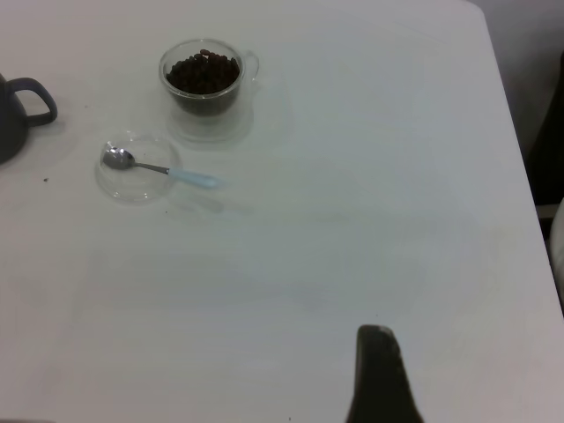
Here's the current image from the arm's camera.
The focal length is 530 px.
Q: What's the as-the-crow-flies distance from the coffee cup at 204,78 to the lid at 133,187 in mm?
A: The vector from the coffee cup at 204,78 to the lid at 133,187 has a length of 137 millimeters.
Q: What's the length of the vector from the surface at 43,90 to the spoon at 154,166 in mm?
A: The distance from the surface at 43,90 to the spoon at 154,166 is 133 millimeters.
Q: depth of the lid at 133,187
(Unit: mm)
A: The camera sees the lid at 133,187 at a depth of 557 millimeters.
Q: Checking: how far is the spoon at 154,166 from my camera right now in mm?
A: From the lens, the spoon at 154,166 is about 571 millimeters away.
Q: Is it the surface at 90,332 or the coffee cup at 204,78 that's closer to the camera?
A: In the comparison between the surface at 90,332 and the coffee cup at 204,78, the closer to the camera is the surface at 90,332.
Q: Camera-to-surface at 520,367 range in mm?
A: Judging by eye, the surface at 520,367 is 460 millimeters from the camera.
